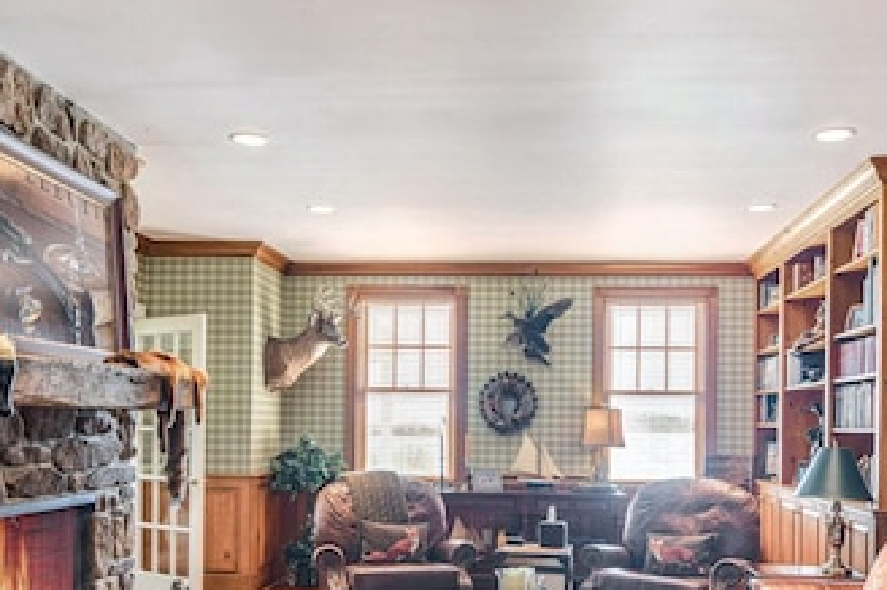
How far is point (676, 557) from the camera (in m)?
4.977
